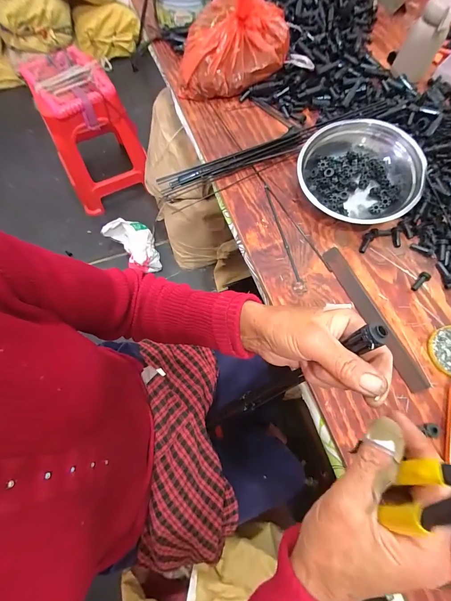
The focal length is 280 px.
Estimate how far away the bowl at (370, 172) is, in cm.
54.0
